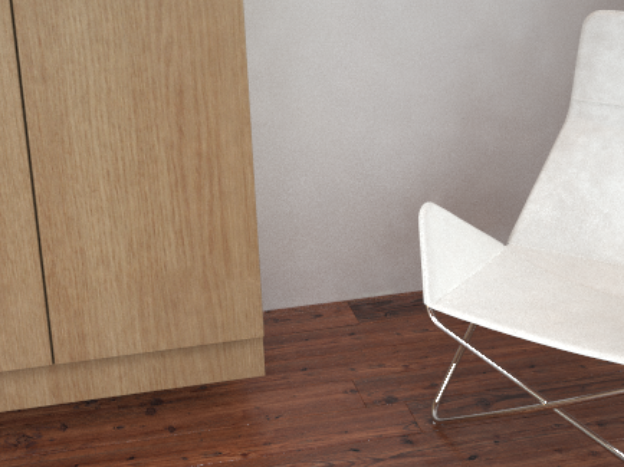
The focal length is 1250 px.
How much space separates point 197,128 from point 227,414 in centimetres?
71

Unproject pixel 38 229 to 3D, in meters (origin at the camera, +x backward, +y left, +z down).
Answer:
(-2.48, 0.54, -0.01)

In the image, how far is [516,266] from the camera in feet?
9.07

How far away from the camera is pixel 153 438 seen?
274 centimetres

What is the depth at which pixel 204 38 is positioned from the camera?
240 cm

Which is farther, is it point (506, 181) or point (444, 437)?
point (506, 181)

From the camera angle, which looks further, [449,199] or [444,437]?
[449,199]

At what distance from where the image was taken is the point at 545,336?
7.89 feet

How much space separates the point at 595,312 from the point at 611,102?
531 millimetres

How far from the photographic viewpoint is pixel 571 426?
8.94 feet

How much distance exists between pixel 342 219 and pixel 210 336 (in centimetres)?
74

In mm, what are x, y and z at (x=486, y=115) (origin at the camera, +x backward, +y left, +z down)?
(-3240, -449, -306)

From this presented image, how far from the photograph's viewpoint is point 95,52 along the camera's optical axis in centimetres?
237

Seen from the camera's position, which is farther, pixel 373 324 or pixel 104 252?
pixel 373 324

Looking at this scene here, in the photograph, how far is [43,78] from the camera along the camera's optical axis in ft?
7.75

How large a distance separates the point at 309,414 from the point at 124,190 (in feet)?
2.26

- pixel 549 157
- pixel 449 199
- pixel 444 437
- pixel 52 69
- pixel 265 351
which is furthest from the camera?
pixel 449 199

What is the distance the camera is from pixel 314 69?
310cm

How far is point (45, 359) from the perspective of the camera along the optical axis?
101 inches

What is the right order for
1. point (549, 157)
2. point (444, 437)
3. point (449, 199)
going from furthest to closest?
point (449, 199) > point (549, 157) > point (444, 437)

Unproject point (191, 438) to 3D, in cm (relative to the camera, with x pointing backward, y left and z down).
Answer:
(-273, 26, 44)

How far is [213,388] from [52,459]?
16.7 inches

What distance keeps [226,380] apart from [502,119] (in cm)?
106
